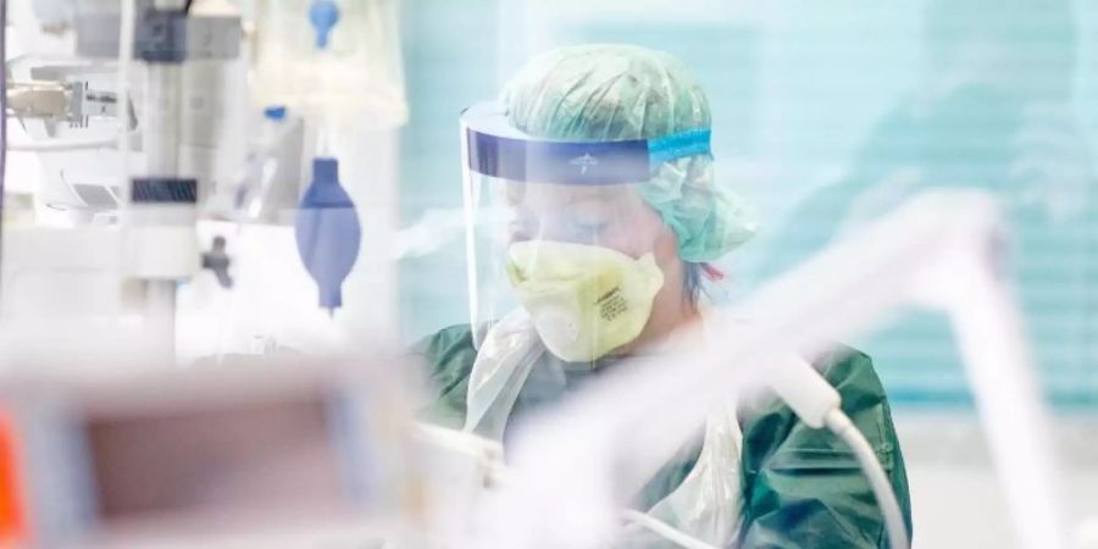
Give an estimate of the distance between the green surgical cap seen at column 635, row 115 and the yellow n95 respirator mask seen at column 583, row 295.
0.6 feet
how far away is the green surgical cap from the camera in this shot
6.0 feet
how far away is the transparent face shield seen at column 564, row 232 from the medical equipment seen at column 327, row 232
0.8 feet
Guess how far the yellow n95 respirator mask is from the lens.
6.0 feet
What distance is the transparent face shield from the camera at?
6.0 feet
